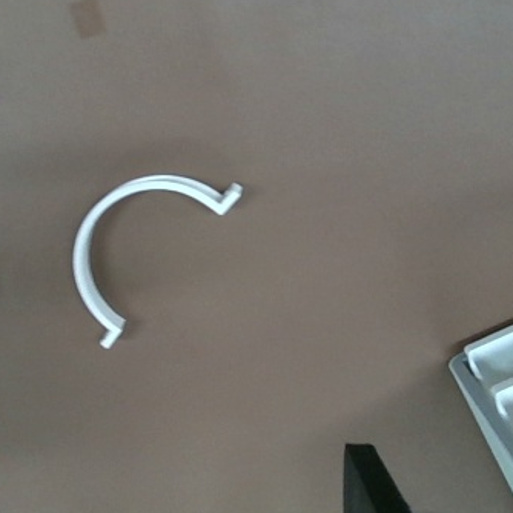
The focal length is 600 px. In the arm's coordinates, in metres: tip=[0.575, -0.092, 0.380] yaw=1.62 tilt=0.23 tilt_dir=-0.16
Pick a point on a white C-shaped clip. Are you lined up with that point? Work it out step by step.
White C-shaped clip: at (220, 203)
Spot straight below the gripper: (218, 168)
Offset right in the picture ≈ 0.002 m
Offset up in the picture ≈ -0.026 m
Picture right, in the arm's axes = (cos(yaw), sin(yaw)) = (cos(1.62), sin(1.62)) = (-0.049, 0.999)
Picture up, in the arm's axes = (-sin(yaw), cos(yaw)) = (-0.999, -0.049)
Move = offset right × picture right + offset up × picture up = 0.002 × (-0.049, 0.999) + (-0.026) × (-0.999, -0.049) = (0.026, 0.003) m
Target = tip + move = (0.575, -0.092) + (0.026, 0.003) = (0.601, -0.089) m
Distance to move = √(0.026² + 0.003²) = 0.026 m
Lined up (within 0.02 m)? 0.026 ≥ 0.02, so no
